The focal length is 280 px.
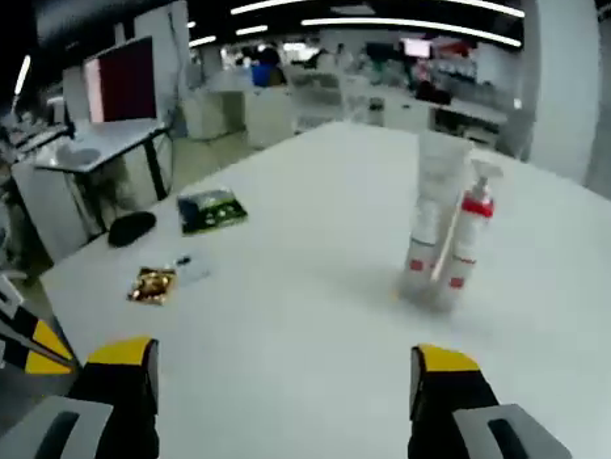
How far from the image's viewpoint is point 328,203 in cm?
51.8

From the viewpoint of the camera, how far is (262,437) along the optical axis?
185 mm

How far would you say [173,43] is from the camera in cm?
322.3

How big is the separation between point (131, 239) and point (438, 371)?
0.472m

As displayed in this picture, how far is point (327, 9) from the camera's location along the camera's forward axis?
3927 millimetres

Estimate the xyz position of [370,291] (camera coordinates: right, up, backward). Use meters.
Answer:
(0.081, -0.077, -0.333)

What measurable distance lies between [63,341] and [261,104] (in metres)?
2.835

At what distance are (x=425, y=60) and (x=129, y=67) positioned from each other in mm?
5098

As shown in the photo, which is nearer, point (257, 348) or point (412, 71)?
point (257, 348)

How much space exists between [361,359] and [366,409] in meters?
0.056

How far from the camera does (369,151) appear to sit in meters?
0.796

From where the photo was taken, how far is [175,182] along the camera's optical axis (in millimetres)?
2355

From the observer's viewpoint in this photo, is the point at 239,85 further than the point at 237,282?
Yes

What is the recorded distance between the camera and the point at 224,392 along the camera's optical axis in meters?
0.219

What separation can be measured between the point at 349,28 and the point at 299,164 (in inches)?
194.65

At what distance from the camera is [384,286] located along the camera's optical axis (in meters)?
0.340

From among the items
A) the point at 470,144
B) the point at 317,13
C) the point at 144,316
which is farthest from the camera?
the point at 317,13

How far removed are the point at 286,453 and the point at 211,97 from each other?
12.238 feet

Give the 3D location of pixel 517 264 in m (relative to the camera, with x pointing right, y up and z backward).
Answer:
(0.353, -0.060, -0.361)

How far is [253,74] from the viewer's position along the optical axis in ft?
8.790

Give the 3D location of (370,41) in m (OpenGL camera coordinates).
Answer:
(1.269, 3.401, -4.134)

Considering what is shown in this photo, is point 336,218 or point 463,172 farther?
point 336,218

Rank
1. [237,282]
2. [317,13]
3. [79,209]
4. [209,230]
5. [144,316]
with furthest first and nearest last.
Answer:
[317,13] > [79,209] > [209,230] > [237,282] > [144,316]
